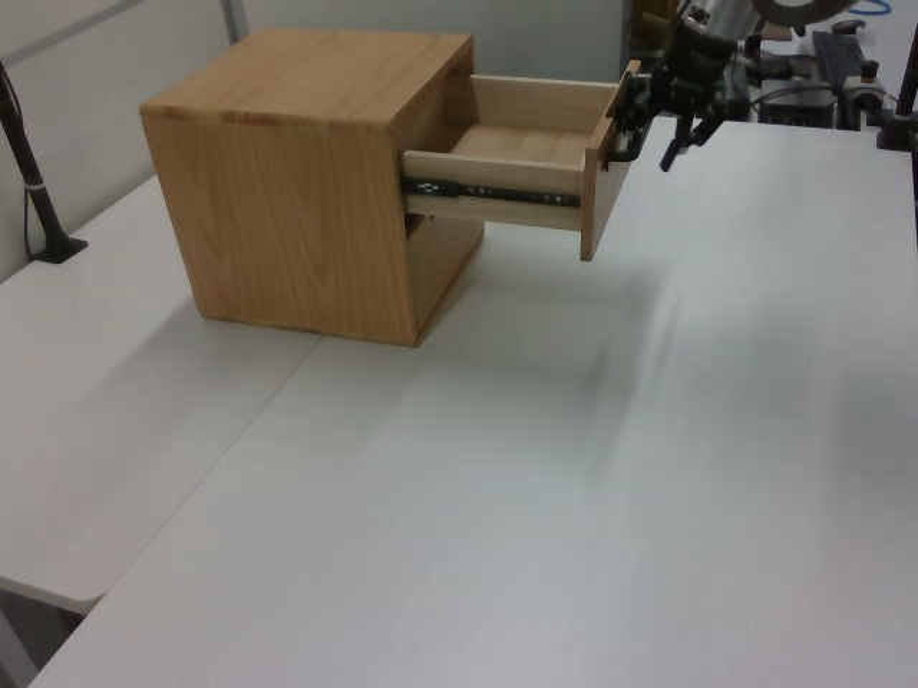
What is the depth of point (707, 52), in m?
1.009
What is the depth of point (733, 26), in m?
0.986
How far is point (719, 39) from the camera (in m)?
1.007
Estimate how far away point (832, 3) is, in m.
0.851
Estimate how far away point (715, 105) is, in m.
1.083
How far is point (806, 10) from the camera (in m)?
0.858
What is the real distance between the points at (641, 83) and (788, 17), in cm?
21.7
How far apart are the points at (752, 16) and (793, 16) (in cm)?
12.7
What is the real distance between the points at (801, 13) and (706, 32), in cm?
15.4
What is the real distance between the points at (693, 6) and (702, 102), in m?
0.123
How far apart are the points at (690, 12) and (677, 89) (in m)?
0.095
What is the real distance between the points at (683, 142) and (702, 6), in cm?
17.4
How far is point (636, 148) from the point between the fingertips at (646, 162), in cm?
3.3
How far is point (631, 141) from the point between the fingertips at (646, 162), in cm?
4.2
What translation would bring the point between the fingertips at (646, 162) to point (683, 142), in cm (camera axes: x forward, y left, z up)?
-2.9, -4.1, 1.9
